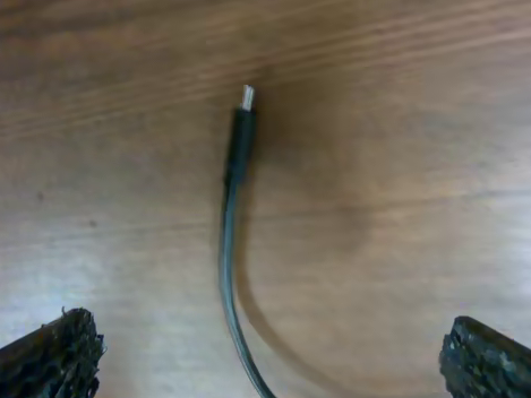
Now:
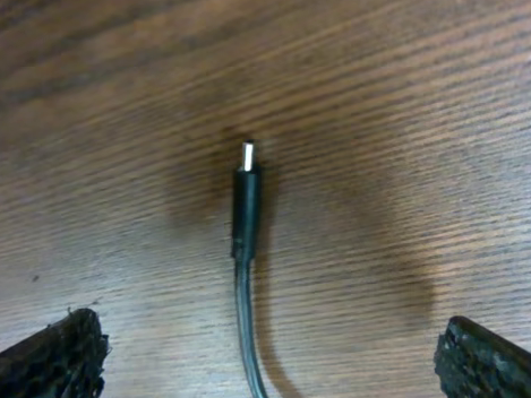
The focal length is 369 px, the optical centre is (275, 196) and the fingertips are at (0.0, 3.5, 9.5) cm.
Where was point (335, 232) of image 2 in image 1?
[313, 175]
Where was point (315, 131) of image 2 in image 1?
[306, 86]
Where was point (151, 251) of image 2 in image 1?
[151, 179]
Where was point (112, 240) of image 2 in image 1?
[118, 166]
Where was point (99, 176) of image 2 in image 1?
[113, 107]
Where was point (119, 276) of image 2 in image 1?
[119, 201]
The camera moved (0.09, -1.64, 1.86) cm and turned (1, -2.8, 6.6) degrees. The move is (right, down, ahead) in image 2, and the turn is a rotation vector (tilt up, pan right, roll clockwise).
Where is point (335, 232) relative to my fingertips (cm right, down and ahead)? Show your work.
In image 1: (313, 175)
Lens distortion: small
Without the rotation = (313, 175) rotated by (-1, 2.8, -6.6) degrees = (329, 176)
Disparity in y = 176 - 232 = -56 px
Pixels from centre = 176 - 196 = -20 px
Depth = (focal length * move down - pixels from centre * move ahead) / disparity = (369 * (-1.64) - (-20) * 1.86) / (-56) = (-605.16 - (-37.2)) / (-56) = -567.96 / (-56) = 10.1 cm
Right of the camera = (x - centre x) * depth / focal length = (335 - 275) * 10.1 / 369 = 1.6 cm
Down from the camera = (y - centre y) * depth / focal length = (232 - 196) * 10.1 / 369 = 1.0 cm
From the fingertips = (right, down, depth) - fingertips = (1.6, 1.0, 10.1) - (0.0, 3.5, 9.5) = (1.6, -2.5, 0.6) cm
Between the fingers? no
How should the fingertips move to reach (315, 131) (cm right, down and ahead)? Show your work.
In image 1: (306, 86)
Lens distortion: small
Without the rotation = (306, 86) rotated by (-1, 2.8, -6.6) degrees = (311, 89)
Disparity in y = 89 - 131 = -42 px
Pixels from centre = 89 - 196 = -107 px
Depth = (focal length * move down - pixels from centre * move ahead) / disparity = (369 * (-1.64) - (-107) * 1.86) / (-42) = (-605.16 - (-199.02)) / (-42) = -406.14 / (-42) = 9.7 cm
Right of the camera = (x - centre x) * depth / focal length = (315 - 275) * 9.7 / 369 = 1.1 cm
Down from the camera = (y - centre y) * depth / focal length = (131 - 196) * 9.7 / 369 = -1.7 cm
From the fingertips = (right, down, depth) - fingertips = (1.1, -1.7, 9.7) - (0.0, 3.5, 9.5) = (1.1, -5.2, 0.2) cm
Between the fingers? no
